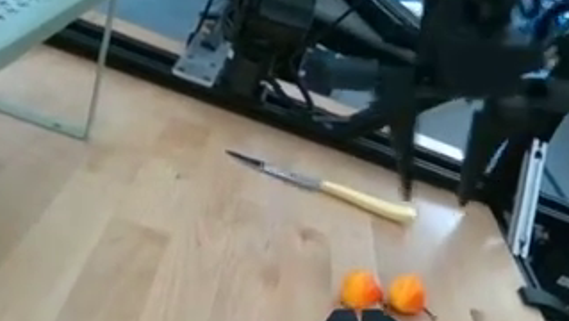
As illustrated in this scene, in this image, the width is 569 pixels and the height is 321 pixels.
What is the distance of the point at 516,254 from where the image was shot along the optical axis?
662mm

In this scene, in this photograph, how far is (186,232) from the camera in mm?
474

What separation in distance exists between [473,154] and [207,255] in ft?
0.71

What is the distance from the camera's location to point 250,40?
27.10 inches

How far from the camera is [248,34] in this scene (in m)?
0.68

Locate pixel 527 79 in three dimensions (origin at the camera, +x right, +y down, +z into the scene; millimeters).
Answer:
(162, -54, 389)

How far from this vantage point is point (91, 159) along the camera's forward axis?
518 mm

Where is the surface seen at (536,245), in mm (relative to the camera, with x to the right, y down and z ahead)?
(348, 116, 778)

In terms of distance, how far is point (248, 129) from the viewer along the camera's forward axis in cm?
69.0

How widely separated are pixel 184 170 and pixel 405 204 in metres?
0.26

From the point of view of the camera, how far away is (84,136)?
0.55m

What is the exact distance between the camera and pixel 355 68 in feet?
1.28

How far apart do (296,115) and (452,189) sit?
22.7cm

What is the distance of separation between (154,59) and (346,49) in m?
0.45

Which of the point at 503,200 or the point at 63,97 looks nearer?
the point at 63,97

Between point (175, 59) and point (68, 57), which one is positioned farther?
point (175, 59)

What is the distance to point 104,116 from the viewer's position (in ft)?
1.95

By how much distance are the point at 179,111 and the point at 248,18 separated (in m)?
0.13

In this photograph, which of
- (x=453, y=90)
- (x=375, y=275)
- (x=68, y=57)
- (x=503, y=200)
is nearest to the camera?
(x=453, y=90)

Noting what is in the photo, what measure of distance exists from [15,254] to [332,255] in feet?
0.86

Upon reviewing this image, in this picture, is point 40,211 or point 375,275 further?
point 375,275

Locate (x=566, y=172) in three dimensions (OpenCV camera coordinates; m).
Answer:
(1.725, 0.070, 3.488)

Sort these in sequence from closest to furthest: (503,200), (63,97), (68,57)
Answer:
1. (63,97)
2. (68,57)
3. (503,200)
